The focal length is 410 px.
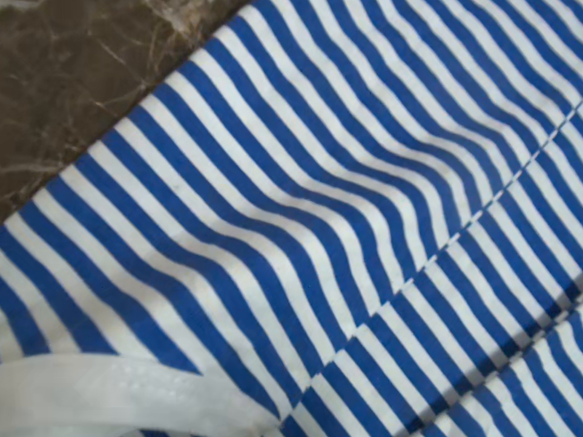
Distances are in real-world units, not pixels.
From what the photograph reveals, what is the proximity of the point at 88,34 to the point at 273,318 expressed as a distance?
0.094 metres

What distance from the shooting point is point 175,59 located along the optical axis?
12.4 centimetres

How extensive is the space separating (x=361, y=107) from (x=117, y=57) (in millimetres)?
74

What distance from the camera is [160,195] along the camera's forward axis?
0.368 ft

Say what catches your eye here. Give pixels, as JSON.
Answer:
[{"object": "white binding", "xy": [80, 392]}]

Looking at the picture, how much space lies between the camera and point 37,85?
117 millimetres

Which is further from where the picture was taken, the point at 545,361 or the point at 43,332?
the point at 545,361

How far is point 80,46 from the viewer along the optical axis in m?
0.120

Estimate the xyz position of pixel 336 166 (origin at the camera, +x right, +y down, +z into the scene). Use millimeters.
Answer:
(13, -14, 124)

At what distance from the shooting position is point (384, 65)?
13.1 centimetres

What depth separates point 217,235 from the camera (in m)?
0.112

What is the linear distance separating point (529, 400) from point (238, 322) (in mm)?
95

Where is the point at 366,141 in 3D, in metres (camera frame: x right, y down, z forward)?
(0.023, -0.022, 0.126)

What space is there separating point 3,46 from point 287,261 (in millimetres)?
99

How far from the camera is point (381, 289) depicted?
120 millimetres

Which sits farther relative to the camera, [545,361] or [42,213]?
[545,361]

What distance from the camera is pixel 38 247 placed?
0.105m
